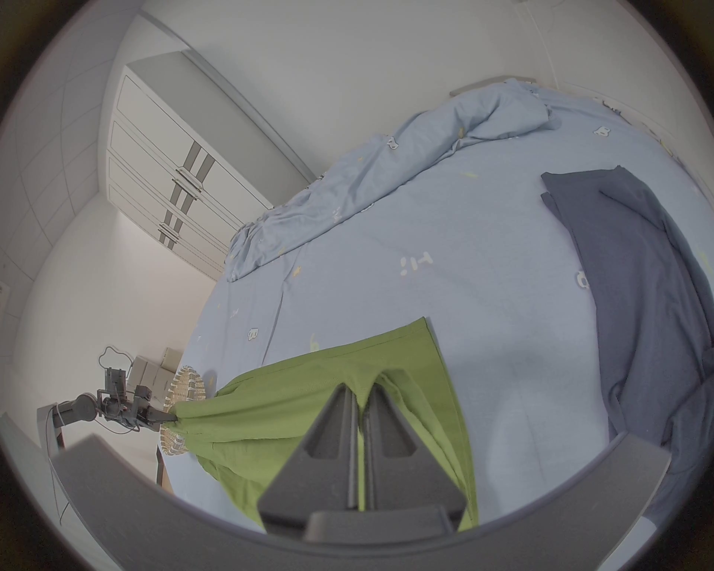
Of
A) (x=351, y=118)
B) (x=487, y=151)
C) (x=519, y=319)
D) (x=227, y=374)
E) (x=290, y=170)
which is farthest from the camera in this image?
(x=290, y=170)

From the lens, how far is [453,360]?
17.3cm

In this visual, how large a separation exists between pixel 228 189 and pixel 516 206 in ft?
4.606

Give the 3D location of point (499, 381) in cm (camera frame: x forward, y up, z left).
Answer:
(13.7, -8.7, -12.9)

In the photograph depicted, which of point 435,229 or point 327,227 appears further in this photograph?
point 327,227

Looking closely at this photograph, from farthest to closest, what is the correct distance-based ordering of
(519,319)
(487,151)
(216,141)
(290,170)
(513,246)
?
1. (290,170)
2. (216,141)
3. (487,151)
4. (513,246)
5. (519,319)

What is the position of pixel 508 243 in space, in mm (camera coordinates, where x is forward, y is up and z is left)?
(198, 53, -190)

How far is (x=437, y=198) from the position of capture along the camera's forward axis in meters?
0.321

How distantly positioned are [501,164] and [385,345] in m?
0.388

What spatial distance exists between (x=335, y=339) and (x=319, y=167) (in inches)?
59.78

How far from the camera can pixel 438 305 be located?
21.5 cm

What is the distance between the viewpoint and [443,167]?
0.368 meters

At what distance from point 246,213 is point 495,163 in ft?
4.572

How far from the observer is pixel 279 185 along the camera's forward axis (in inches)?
46.25

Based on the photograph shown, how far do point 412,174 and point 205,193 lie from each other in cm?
137.6

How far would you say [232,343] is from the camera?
474 millimetres

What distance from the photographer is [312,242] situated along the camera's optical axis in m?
0.518

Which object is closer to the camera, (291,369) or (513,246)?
(513,246)

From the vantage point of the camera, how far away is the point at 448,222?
27.4 cm

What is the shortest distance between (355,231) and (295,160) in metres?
1.331

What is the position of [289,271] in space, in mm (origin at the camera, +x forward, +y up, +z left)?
(496, 38, 177)

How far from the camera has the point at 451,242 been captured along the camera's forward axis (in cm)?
25.1

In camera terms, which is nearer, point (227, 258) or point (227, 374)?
point (227, 374)
